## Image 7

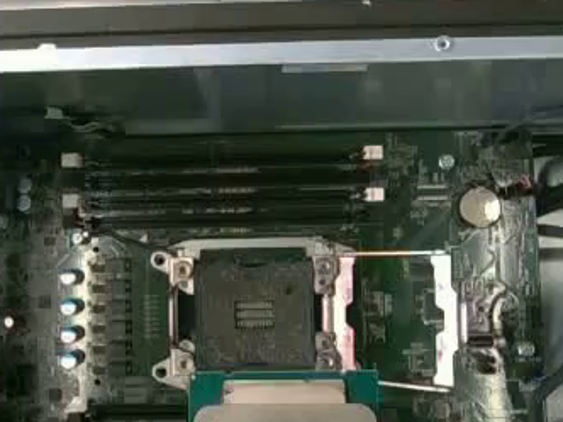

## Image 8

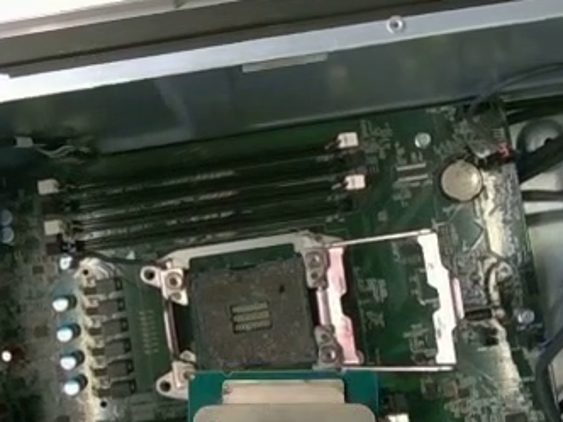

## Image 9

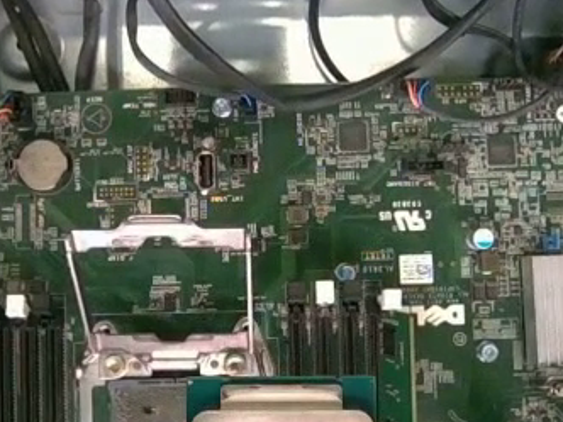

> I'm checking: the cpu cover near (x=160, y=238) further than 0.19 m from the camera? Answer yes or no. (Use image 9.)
yes
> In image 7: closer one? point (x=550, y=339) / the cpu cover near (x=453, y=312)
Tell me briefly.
That's the cpu cover near (x=453, y=312).
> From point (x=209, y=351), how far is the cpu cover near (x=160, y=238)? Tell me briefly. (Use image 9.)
About 0.047 m, straight-line.
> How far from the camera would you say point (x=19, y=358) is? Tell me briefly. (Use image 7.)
Approximately 0.330 m.
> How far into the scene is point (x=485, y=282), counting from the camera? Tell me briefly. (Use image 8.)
The depth is 0.340 m.
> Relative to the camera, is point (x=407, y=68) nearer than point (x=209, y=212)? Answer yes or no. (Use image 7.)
yes
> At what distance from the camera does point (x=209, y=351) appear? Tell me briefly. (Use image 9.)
Depth: 0.253 m.
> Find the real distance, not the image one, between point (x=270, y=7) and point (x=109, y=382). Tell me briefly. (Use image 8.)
It's about 0.214 m.
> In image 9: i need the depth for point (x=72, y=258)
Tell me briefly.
Somewhere near 0.251 m.
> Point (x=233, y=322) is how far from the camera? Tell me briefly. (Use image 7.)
Roughly 0.333 m from the viewpoint.
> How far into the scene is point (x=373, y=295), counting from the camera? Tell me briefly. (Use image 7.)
It's roughly 0.339 m from the lens.
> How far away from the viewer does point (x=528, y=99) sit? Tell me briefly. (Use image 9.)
Roughly 0.272 m.
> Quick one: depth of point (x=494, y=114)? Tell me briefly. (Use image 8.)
It's roughly 0.345 m from the lens.
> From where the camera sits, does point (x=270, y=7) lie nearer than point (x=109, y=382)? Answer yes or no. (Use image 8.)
yes
